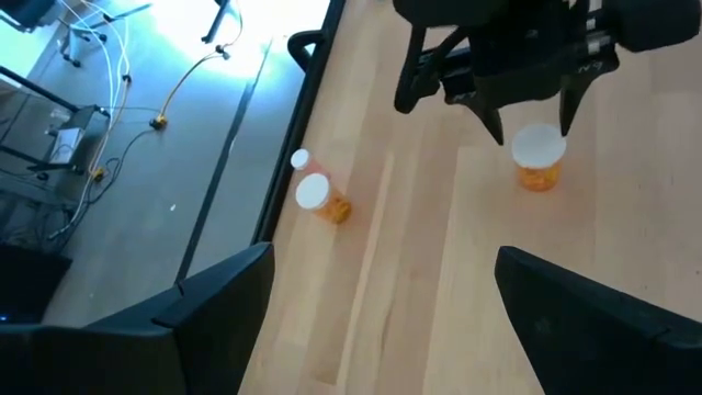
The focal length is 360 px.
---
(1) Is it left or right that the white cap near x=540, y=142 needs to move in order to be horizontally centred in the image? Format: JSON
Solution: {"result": "left"}
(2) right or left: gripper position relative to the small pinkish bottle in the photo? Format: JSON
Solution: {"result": "right"}
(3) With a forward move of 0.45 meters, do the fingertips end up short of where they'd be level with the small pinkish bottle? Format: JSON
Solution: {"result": false}
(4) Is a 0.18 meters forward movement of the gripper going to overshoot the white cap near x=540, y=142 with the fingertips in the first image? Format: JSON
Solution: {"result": false}
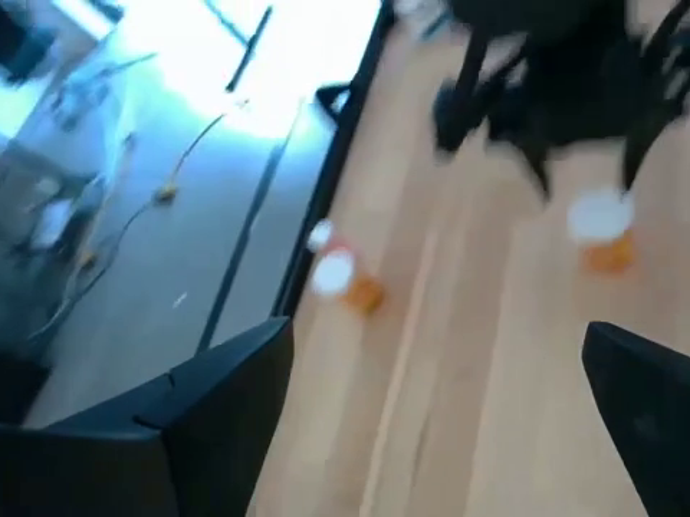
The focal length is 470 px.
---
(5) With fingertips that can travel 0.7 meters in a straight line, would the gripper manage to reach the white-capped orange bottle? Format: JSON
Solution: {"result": true}
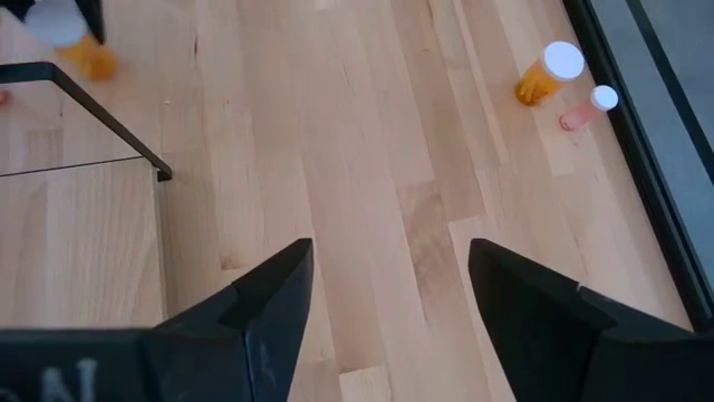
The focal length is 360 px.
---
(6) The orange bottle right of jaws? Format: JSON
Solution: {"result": false}
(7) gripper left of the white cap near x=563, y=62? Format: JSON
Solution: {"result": true}
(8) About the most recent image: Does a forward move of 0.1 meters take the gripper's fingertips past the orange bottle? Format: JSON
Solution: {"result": false}
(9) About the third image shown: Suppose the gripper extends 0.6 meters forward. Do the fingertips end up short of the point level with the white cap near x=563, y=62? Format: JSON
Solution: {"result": false}
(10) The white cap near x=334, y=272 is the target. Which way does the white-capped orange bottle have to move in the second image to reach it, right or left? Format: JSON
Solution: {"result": "left"}
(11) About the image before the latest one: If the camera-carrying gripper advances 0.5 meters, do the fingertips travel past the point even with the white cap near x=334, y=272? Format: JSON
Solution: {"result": true}
